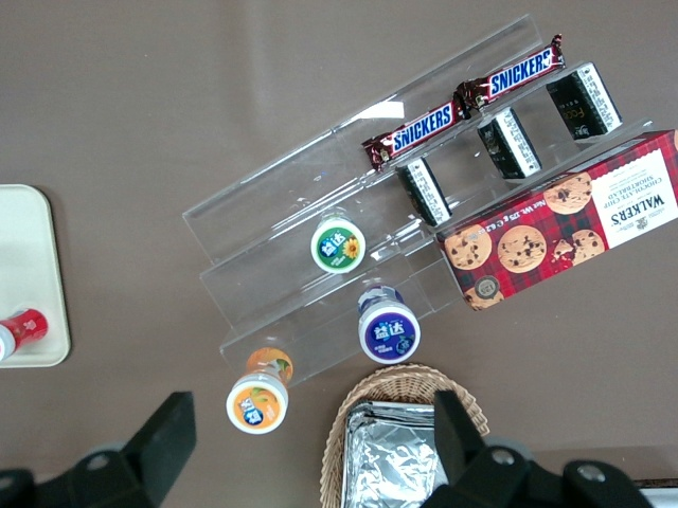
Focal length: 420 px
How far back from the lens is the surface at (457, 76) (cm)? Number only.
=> 54.1
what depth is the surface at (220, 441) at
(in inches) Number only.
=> 24.9
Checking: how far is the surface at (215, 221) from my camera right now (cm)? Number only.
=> 57.3
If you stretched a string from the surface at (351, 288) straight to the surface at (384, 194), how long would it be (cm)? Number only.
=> 13.7
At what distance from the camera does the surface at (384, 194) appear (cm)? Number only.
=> 57.5
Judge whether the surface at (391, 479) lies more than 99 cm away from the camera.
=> no
